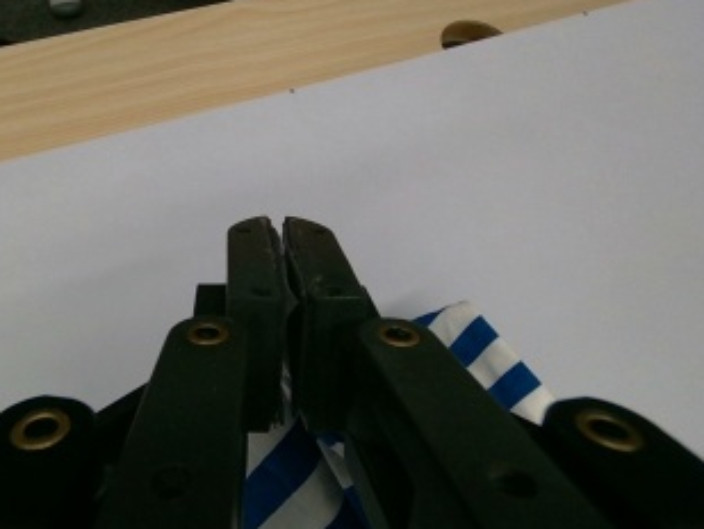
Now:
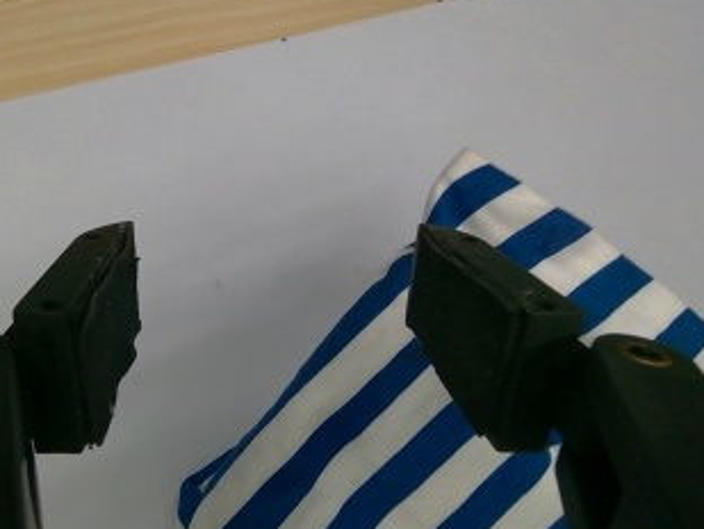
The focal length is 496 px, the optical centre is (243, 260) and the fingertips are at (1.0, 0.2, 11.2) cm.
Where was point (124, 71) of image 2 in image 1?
[147, 117]
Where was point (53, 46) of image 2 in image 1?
[85, 93]
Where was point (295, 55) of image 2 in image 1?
[303, 107]
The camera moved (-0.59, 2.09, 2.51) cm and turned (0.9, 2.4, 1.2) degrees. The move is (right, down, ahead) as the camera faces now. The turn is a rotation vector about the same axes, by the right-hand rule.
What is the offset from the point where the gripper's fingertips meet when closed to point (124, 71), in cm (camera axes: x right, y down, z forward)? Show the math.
In image 1: (147, 117)
Lens distortion: small
Without the rotation = (147, 117) rotated by (-0.9, -2.4, -1.2) degrees = (123, 126)
Parallax in y = 126 - 71 = 55 px
Pixels from centre = 126 - 260 = -134 px
Depth = (focal length × move down - pixels from centre × move ahead) / parallax = (496 × 2.09 - (-134) × 2.51) / 55 = (1036.64 - (-336.34)) / 55 = 1372.98 / 55 = 25.0 cm
Right of the camera = (x - centre x) × depth / focal length = (124 - 243) × 25.0 / 496 = -6.0 cm
Down from the camera = (y - centre y) × depth / focal length = (71 - 260) × 25.0 / 496 = -9.5 cm
From the fingertips = (right, down, depth) - fingertips = (-6.0, -9.5, 25.0) - (1.0, 0.2, 11.2) = (-7.0, -9.7, 13.8) cm
Between the fingers? no
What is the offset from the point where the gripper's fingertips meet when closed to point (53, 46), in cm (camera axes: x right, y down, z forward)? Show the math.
In image 1: (85, 93)
Lens distortion: small
Without the rotation = (85, 93) rotated by (-0.9, -2.4, -1.2) degrees = (59, 103)
Parallax in y = 103 - 46 = 57 px
Pixels from centre = 103 - 260 = -157 px
Depth = (focal length × move down - pixels from centre × move ahead) / parallax = (496 × 2.09 - (-157) × 2.51) / 57 = (1036.64 - (-394.07)) / 57 = 1430.71 / 57 = 25.1 cm
Right of the camera = (x - centre x) × depth / focal length = (53 - 243) × 25.1 / 496 = -9.6 cm
Down from the camera = (y - centre y) × depth / focal length = (46 - 260) × 25.1 / 496 = -10.8 cm
From the fingertips = (right, down, depth) - fingertips = (-9.6, -10.8, 25.1) - (1.0, 0.2, 11.2) = (-10.6, -11.0, 13.9) cm
Between the fingers? no
